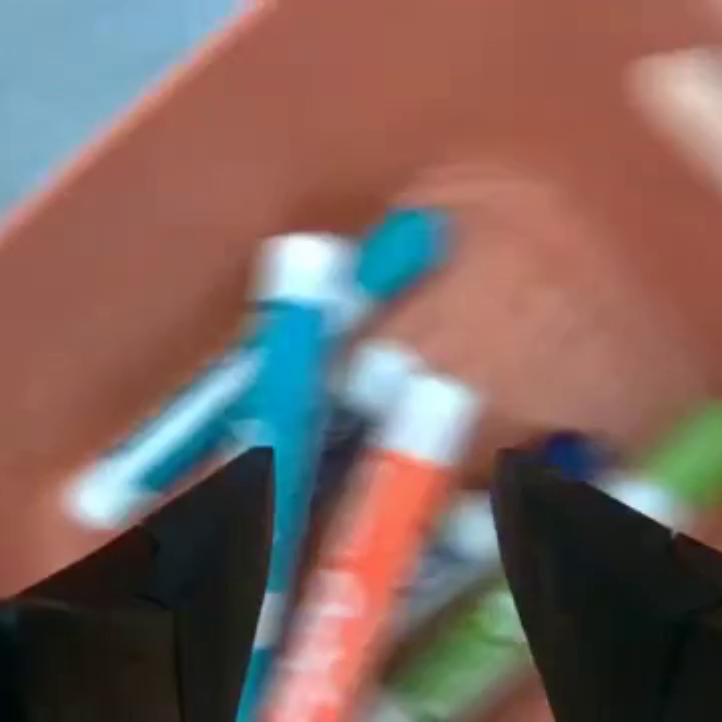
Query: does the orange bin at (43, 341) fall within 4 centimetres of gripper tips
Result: Nope.
